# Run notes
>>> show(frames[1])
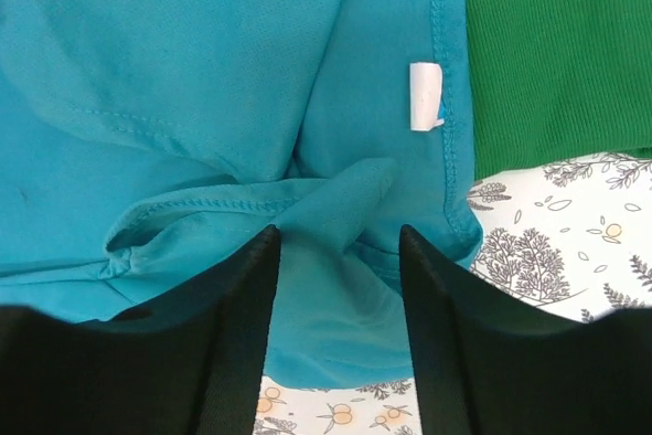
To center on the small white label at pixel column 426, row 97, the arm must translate right.
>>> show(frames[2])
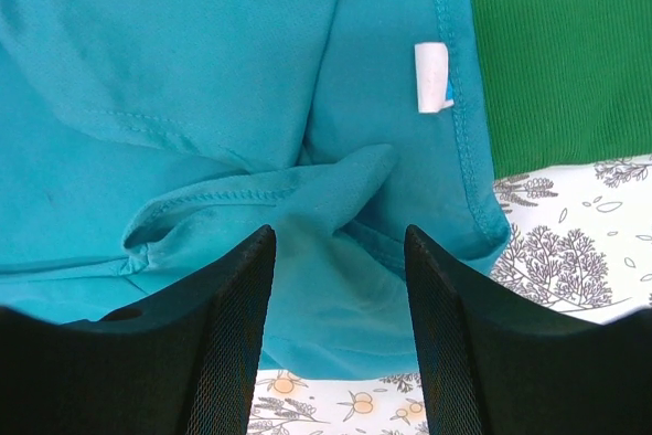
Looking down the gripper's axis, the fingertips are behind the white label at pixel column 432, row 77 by 2.2 inches.
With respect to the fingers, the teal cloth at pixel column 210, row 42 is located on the left.
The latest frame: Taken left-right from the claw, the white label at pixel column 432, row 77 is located 1.4 inches to the right.
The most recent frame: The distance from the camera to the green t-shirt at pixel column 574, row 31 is 6.6 inches.
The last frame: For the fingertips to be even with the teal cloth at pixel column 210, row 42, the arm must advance 2.9 inches.
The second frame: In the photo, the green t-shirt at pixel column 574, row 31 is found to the right of the gripper.
